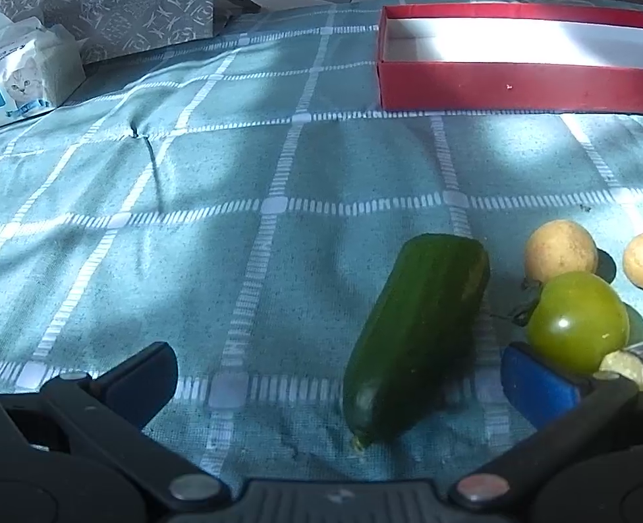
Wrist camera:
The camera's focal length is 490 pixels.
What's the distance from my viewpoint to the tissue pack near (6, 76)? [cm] About 38.6 centimetres from the camera.
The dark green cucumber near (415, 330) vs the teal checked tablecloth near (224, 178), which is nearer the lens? Pretty sure it's the dark green cucumber.
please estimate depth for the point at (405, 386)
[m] About 0.132 metres from the camera.
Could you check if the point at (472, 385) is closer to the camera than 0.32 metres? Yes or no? Yes.
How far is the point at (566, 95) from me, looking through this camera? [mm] 278 millimetres.
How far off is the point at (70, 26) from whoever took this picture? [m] The point at (70, 26) sits about 0.473 metres away.
